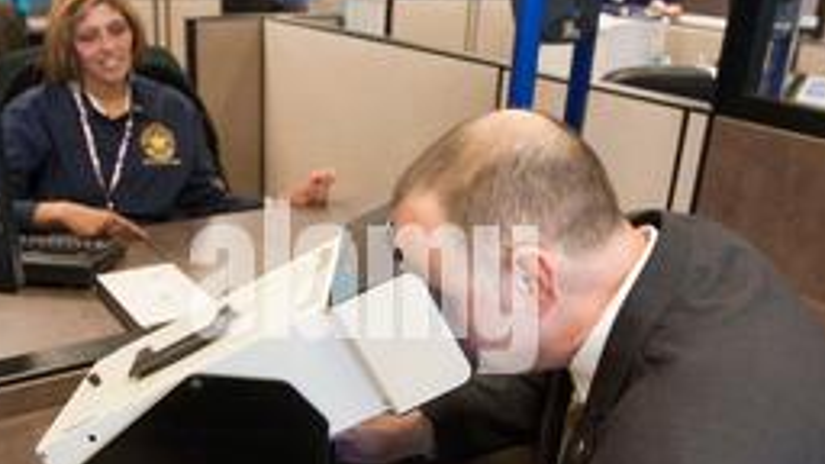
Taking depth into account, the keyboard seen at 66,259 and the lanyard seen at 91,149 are 63.6 cm apart.
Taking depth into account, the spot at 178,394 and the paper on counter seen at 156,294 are 68.2 cm apart.
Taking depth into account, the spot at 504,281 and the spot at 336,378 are 21.4 cm apart.
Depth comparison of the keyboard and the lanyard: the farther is the lanyard.
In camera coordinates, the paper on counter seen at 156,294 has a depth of 180.1 cm.
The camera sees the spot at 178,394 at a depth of 114.7 cm.
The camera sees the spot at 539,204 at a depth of 117.7 cm.
